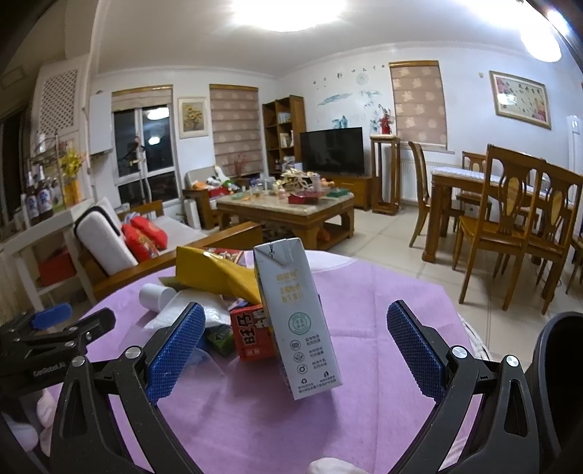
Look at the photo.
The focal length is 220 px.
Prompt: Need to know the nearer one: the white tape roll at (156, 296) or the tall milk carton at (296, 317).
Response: the tall milk carton

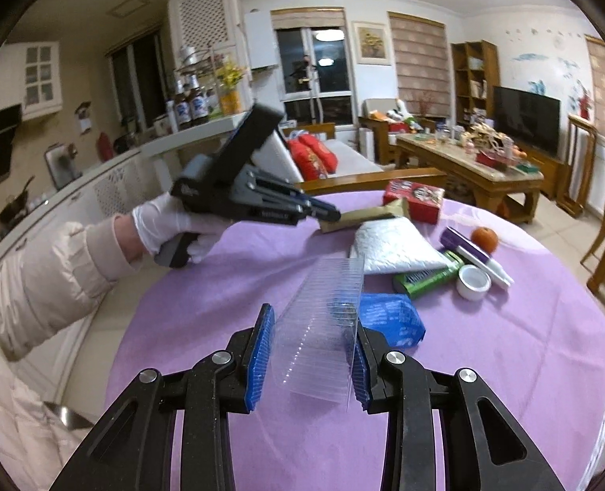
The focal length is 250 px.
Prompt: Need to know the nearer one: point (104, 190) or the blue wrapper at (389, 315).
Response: the blue wrapper at (389, 315)

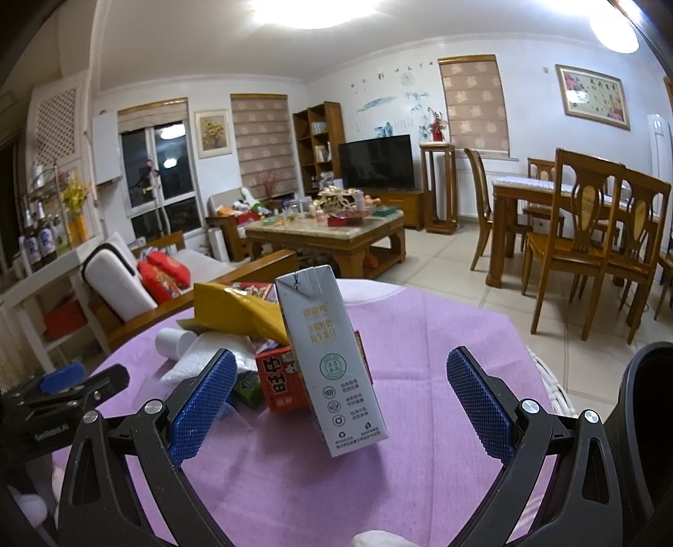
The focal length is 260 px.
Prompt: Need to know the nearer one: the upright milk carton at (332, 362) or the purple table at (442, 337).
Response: the upright milk carton

